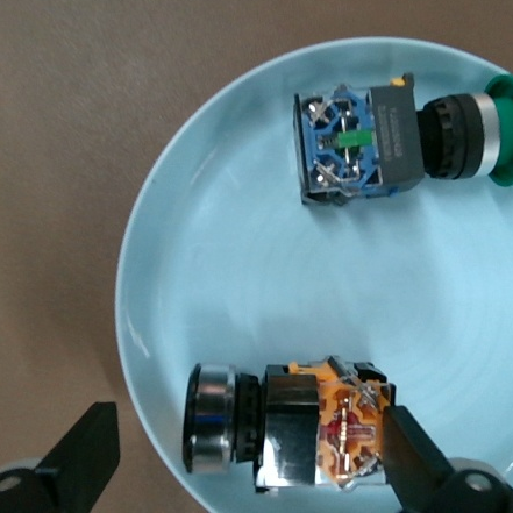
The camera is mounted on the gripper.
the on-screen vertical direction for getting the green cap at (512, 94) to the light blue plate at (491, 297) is down
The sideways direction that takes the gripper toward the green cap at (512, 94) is right.
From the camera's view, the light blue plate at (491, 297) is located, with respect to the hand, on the right.
